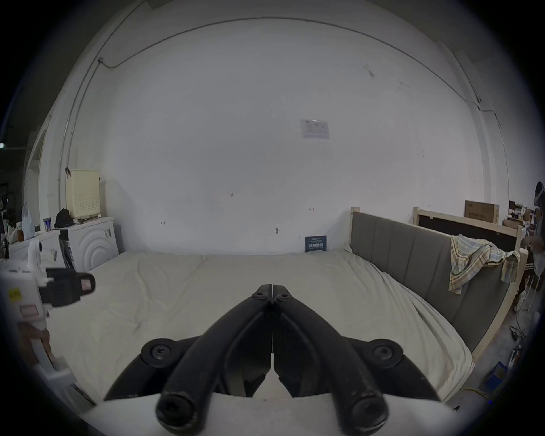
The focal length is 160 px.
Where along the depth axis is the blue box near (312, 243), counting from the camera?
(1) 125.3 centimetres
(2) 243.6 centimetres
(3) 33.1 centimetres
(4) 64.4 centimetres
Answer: (1)
